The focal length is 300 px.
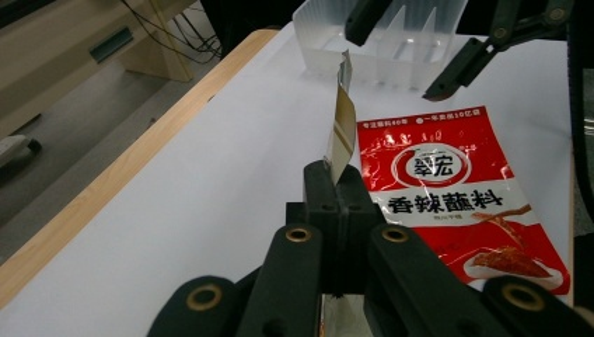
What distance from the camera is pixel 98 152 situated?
1.444m

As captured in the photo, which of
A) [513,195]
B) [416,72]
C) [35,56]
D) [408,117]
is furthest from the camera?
[35,56]

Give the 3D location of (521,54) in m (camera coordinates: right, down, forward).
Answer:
(0.336, -0.169, 0.447)

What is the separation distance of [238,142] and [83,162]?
134.8cm

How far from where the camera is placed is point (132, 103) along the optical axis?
1660 millimetres

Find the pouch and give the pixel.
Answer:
(342, 127)

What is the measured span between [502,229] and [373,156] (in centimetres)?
15.2

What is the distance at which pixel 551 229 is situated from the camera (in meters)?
0.283

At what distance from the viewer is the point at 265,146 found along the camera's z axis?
16.53 inches

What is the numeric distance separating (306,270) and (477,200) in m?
0.309

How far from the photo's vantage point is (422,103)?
422 mm

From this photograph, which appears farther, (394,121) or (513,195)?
(394,121)

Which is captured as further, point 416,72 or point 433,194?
point 416,72

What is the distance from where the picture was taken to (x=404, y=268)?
0.200 ft

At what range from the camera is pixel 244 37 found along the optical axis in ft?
4.808

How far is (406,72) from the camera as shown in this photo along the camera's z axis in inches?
16.69

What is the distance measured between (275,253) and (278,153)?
0.343m

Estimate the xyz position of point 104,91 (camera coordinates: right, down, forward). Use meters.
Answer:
(-1.136, -0.448, 1.786)
